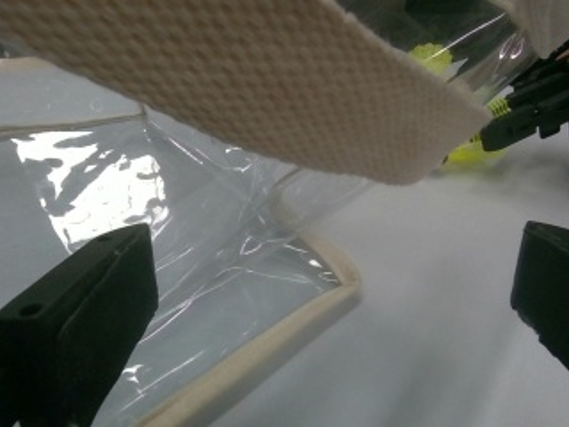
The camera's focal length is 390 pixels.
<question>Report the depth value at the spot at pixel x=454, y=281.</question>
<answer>~21.1 cm</answer>
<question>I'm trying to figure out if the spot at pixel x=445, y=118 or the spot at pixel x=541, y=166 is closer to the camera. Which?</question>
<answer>The spot at pixel x=445, y=118</answer>
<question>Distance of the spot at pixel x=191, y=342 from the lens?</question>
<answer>~15.9 cm</answer>
